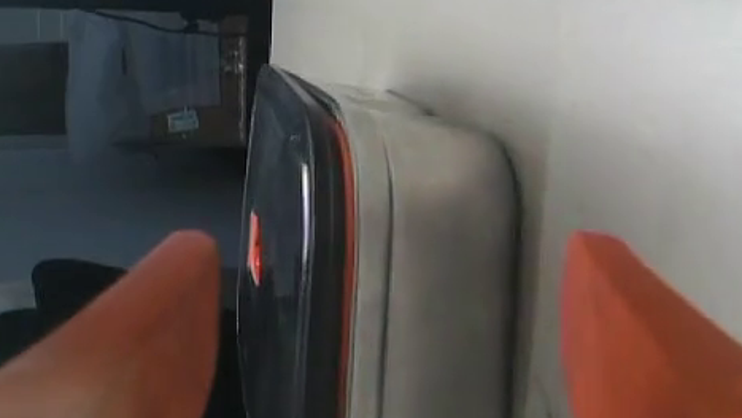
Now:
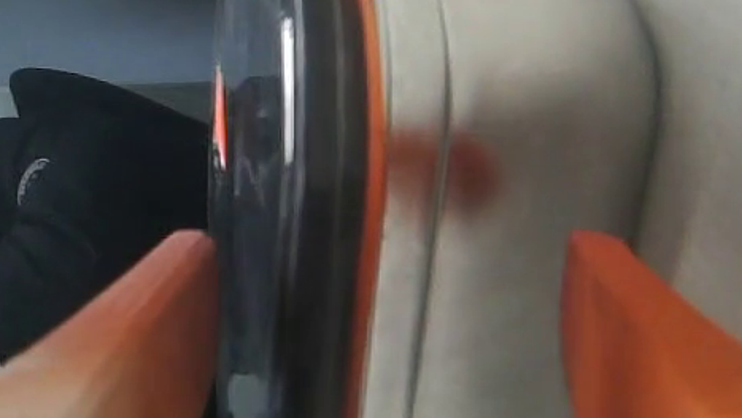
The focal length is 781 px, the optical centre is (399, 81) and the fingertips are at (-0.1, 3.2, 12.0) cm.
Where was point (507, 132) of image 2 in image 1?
[426, 224]
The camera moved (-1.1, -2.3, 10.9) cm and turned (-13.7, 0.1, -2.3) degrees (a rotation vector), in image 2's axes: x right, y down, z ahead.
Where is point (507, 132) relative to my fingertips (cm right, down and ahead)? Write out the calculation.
Match in image 1: (426, 224)
Lens distortion: small
With the camera's turn undone = (426, 224) rotated by (13.7, -0.1, 2.3) degrees = (422, 37)
Shift in y = 37 - 132 = -95 px
Pixels from centre = 37 - 81 = -44 px
Depth = (focal length × move down - pixels from centre × move ahead) / shift = (781 × (-2.3) - (-44) × 10.9) / (-95) = (-1796.3 - (-479.6)) / (-95) = -1316.7 / (-95) = 13.9 cm
Right of the camera = (x - centre x) × depth / focal length = (507 - 399) × 13.9 / 781 = 1.9 cm
Down from the camera = (y - centre y) × depth / focal length = (132 - 81) × 13.9 / 781 = 0.9 cm
From the fingertips = (right, down, depth) - fingertips = (1.9, 0.9, 13.9) - (-0.1, 3.2, 12.0) = (2.0, -2.3, 1.9) cm
Would closing now pinch that exact spot? no
